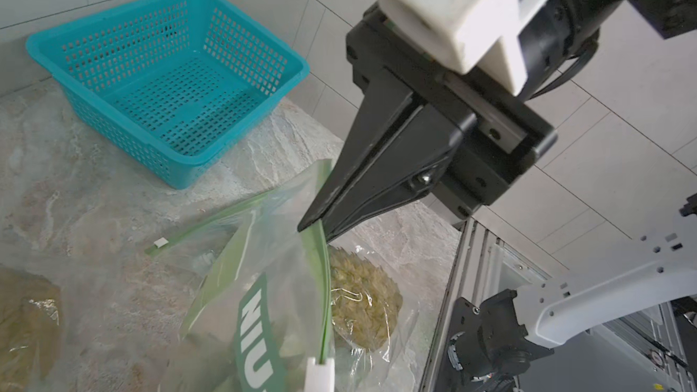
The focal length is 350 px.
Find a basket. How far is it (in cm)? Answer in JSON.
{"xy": [172, 72], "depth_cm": 63.8}
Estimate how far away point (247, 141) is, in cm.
62.2
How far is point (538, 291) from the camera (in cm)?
44.0
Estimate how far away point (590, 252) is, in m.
0.71
